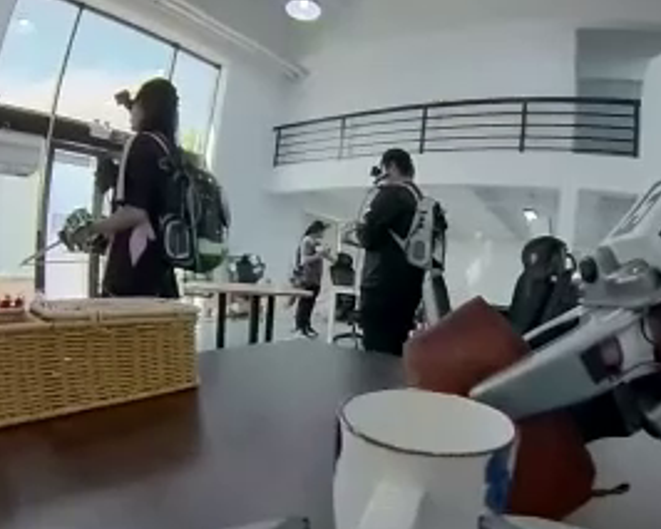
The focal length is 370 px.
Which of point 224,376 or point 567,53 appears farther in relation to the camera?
point 567,53

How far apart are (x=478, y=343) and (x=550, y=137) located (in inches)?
213.83

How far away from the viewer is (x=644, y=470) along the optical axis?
236 mm

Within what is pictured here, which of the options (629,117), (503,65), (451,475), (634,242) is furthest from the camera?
(503,65)

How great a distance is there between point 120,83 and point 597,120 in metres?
6.719

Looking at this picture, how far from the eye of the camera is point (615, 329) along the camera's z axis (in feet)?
0.496

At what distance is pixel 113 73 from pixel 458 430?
675.1 centimetres

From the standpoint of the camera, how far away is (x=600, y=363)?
0.151 m

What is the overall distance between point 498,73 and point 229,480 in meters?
6.018

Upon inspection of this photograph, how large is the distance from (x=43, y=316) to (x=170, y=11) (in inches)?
271.63

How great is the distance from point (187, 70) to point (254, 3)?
5.272 feet

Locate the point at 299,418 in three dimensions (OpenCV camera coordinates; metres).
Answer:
(-0.037, 0.164, 0.382)

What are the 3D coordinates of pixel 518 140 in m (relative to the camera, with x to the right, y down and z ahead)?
(2.522, -1.805, 4.751)

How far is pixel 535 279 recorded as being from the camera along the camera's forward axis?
148.5cm

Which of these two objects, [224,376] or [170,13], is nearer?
[224,376]

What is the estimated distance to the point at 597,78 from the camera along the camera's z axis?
4.128 metres

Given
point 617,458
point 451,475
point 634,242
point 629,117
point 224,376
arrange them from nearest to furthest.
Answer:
point 451,475, point 634,242, point 617,458, point 224,376, point 629,117

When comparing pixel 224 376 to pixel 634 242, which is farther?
pixel 224 376

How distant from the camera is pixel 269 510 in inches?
8.33

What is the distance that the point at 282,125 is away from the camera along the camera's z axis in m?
7.270

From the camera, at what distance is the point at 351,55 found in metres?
6.351

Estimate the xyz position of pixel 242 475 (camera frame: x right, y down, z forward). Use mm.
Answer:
(-71, 157, 255)

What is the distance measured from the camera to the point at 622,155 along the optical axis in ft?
12.712
